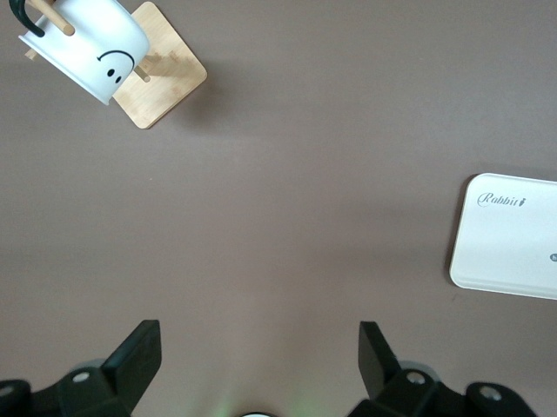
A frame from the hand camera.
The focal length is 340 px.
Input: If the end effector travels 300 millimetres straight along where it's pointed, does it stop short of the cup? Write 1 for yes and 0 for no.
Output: 0
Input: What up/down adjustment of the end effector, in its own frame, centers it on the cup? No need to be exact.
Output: The TCP, moving up or down in the tool frame to center on the cup, needs to go 204 millimetres up.
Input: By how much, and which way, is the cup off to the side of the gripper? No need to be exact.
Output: For the fingers to line up with the cup, the hand should shift 169 millimetres left.
